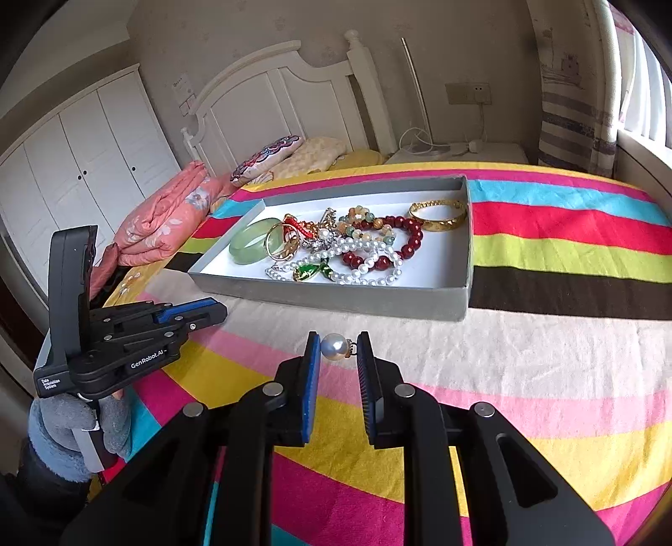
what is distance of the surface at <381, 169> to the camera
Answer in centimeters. roughly 40.7 centimeters
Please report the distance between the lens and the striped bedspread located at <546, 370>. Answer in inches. roughly 4.3 inches
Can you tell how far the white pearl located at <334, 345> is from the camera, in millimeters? roughly 123 millimeters
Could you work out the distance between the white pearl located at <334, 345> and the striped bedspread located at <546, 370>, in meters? roughly 0.127 meters
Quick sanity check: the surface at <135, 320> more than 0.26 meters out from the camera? no
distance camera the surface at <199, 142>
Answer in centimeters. roughly 151.4 centimeters
